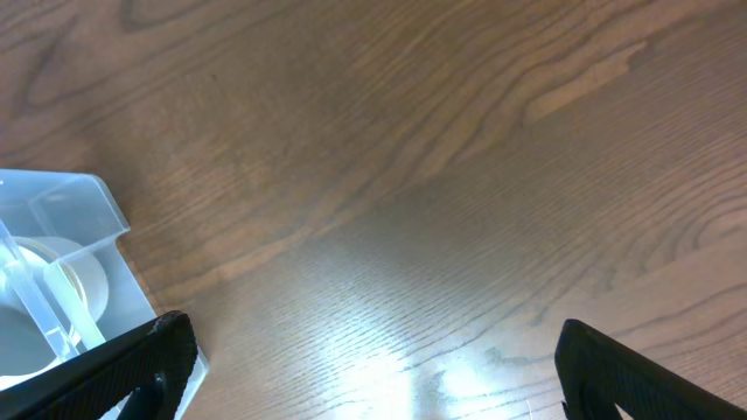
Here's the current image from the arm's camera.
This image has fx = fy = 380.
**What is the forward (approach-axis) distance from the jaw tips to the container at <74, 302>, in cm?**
14.6 centimetres.

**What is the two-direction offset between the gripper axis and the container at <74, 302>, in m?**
Left 0.216 metres / down 0.105 metres.

